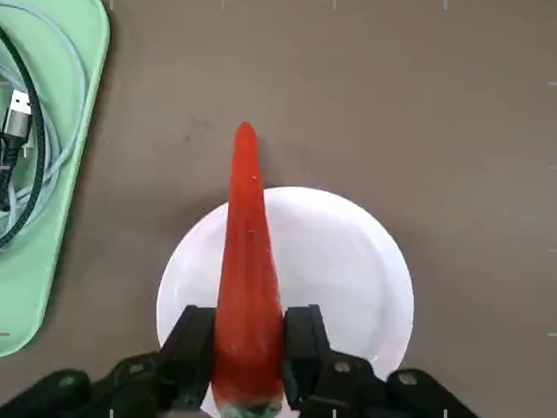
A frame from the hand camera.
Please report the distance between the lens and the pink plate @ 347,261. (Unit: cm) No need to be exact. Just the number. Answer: 27
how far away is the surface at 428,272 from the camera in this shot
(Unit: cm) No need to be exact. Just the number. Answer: 28
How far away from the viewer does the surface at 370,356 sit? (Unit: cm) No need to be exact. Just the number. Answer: 27
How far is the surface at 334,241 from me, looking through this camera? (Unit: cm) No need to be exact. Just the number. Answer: 26
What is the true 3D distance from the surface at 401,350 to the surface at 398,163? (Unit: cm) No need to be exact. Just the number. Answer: 14
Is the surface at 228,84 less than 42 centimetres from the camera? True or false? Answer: True
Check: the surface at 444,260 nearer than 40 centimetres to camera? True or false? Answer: True
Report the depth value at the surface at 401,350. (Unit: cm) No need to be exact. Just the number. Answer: 27
